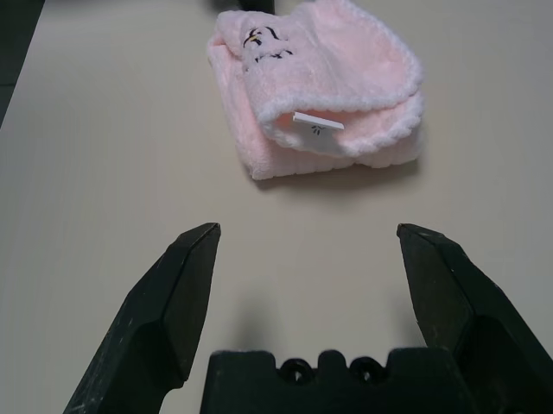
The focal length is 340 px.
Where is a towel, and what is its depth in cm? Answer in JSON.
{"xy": [325, 60], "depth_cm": 19.6}
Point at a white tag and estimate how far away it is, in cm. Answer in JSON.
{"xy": [304, 118], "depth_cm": 16.6}
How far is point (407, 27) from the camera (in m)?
0.31
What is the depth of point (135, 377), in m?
0.07
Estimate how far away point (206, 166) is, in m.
0.20
